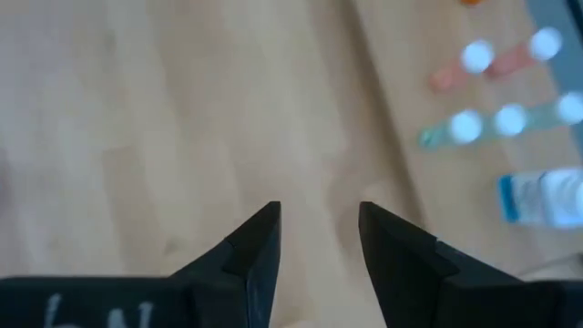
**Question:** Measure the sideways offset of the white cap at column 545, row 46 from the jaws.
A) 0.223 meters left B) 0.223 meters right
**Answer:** B

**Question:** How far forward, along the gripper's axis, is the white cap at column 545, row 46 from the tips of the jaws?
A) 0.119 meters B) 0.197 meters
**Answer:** B

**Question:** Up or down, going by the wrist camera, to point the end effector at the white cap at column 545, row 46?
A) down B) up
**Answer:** B

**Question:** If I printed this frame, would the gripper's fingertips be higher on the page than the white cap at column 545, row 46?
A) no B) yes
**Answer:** A

